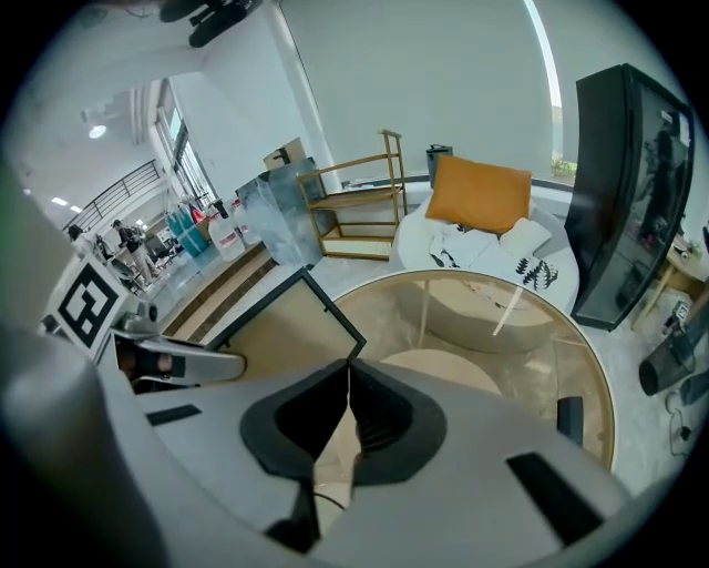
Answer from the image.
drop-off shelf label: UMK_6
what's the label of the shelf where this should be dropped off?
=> it should go to the shelf labelled UMK_6.
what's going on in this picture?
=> a gripper is held over a round glass table in a bright room, with a cushioned seat, a small rack and a tall black cabinet behind it.
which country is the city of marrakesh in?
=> marrakesh is in morocco.
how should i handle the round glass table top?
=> gently, with no hard knocks
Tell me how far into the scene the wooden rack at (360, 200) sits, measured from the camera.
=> Roughly 3.1 feet
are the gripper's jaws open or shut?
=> the jaws look shut, with their tips touching.
